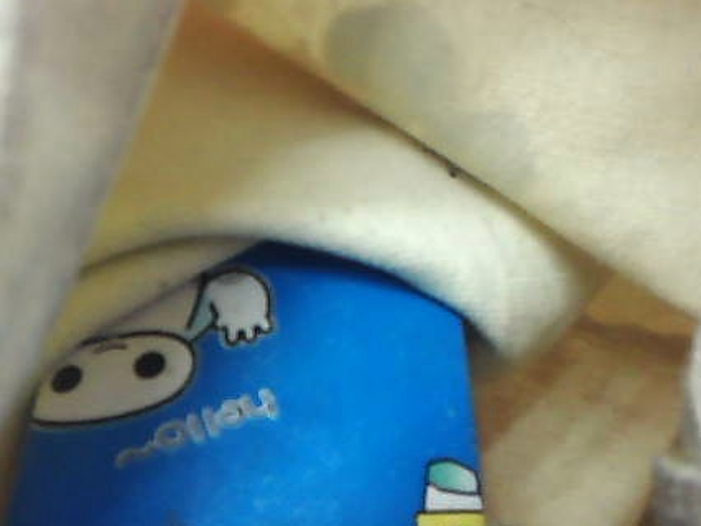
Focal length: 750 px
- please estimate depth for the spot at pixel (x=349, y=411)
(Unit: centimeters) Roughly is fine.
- 10 centimeters from the camera.
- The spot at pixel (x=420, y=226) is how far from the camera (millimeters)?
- Estimated at 119 millimeters.
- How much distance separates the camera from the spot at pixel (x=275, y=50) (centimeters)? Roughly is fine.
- I'd say 13 centimeters.
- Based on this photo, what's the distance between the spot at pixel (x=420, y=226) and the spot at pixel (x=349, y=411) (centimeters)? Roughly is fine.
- It's about 3 centimeters.
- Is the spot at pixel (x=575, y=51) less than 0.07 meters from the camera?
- no
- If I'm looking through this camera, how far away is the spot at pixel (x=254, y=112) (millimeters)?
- Close to 125 millimeters.
